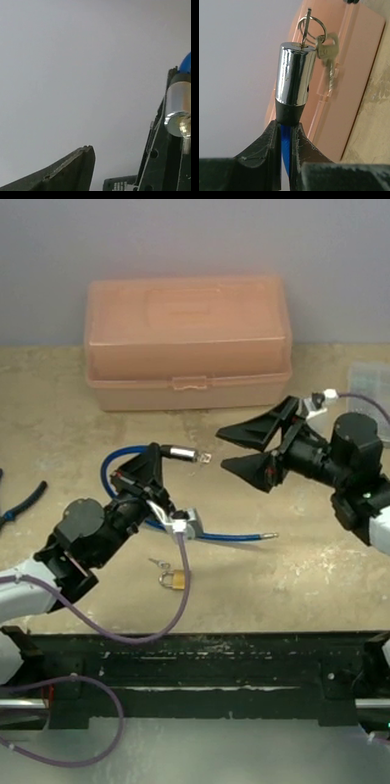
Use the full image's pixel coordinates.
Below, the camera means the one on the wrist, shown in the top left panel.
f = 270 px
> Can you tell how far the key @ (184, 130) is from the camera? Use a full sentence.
Looking through the camera, the key @ (184, 130) is about 0.179 m away.
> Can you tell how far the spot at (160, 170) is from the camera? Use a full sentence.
Looking through the camera, the spot at (160, 170) is about 0.243 m away.
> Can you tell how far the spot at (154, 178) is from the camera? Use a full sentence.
Looking through the camera, the spot at (154, 178) is about 0.243 m away.
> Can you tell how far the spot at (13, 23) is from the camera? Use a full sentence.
Looking through the camera, the spot at (13, 23) is about 0.750 m away.
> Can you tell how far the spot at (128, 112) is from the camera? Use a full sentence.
Looking through the camera, the spot at (128, 112) is about 0.768 m away.
